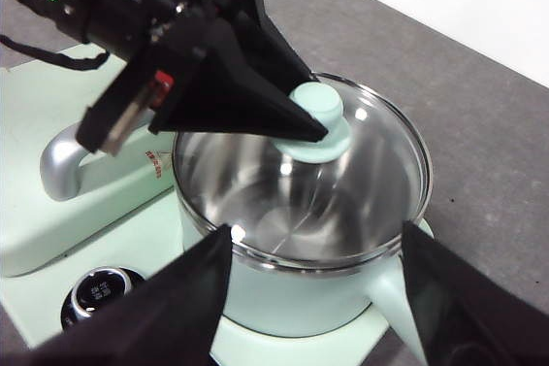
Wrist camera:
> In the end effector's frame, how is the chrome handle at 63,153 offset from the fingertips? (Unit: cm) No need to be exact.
Move the gripper 16 cm left, 4 cm down and 14 cm forward.
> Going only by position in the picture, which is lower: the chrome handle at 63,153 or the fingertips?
In the picture, the fingertips appear lower than the chrome handle at 63,153.
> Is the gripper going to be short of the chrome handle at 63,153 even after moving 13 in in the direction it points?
no
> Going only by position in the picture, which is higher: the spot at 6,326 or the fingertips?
In the picture, the fingertips appear higher than the spot at 6,326.
